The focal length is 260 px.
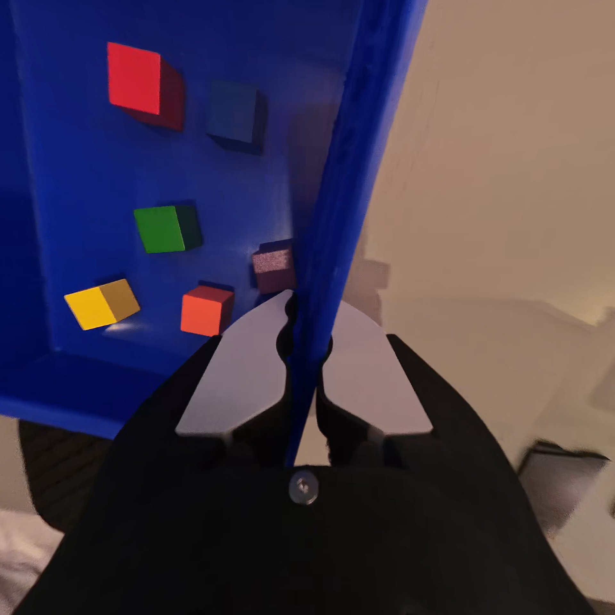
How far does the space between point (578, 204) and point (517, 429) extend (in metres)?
0.174

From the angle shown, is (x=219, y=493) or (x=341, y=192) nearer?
(x=219, y=493)

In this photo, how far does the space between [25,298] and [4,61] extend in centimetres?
13.3

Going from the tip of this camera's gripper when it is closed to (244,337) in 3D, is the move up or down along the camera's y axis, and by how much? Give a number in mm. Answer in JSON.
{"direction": "down", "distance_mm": 17}

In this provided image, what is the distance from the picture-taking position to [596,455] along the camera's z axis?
25.5 cm

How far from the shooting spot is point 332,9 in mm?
131

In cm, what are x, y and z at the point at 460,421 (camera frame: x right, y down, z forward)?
(3.9, 2.9, 6.7)

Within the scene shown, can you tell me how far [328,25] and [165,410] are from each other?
191 mm

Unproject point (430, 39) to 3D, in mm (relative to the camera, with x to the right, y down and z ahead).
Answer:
(66, -143, 138)

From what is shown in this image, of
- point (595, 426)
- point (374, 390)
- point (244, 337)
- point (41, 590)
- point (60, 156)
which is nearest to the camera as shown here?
point (41, 590)

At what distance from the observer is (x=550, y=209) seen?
6.35 inches

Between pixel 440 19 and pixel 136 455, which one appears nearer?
pixel 136 455

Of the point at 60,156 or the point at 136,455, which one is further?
the point at 60,156

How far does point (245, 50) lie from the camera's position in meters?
0.138

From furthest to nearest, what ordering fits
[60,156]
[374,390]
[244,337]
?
[60,156], [244,337], [374,390]

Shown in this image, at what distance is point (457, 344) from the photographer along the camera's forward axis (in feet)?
0.634

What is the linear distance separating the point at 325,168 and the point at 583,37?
0.148 m

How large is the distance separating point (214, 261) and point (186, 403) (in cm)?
12.3

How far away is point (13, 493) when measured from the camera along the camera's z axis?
270 mm

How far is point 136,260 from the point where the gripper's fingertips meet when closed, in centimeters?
12.5

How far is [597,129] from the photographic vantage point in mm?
147

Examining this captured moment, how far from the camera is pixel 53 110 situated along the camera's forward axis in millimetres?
151

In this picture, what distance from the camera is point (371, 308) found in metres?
0.188

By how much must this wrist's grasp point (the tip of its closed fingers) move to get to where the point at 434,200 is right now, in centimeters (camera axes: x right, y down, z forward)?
(8.2, -6.1, 1.8)

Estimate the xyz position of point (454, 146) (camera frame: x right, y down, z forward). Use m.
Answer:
(0.087, -0.095, 0.153)

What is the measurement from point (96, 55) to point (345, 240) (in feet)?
0.606

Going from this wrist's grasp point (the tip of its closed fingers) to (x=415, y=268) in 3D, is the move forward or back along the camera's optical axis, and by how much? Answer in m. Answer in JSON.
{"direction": "forward", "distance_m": 0.031}
